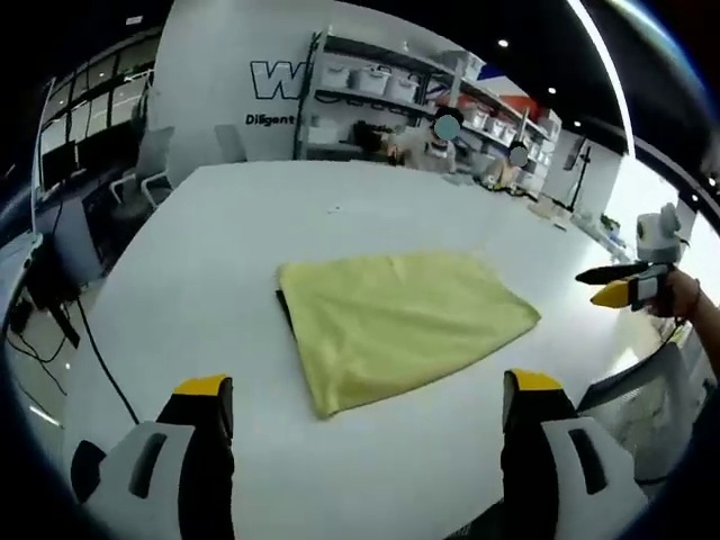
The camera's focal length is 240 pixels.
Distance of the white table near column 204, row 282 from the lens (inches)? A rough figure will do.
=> 11 in
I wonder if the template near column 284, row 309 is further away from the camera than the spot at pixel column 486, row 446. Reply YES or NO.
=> YES
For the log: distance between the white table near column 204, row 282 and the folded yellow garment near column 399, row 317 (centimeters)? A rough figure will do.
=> 27 cm
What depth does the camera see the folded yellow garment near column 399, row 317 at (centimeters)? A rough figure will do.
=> 29 cm
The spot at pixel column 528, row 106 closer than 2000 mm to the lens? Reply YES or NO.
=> NO
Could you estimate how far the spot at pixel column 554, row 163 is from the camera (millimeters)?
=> 3286 mm
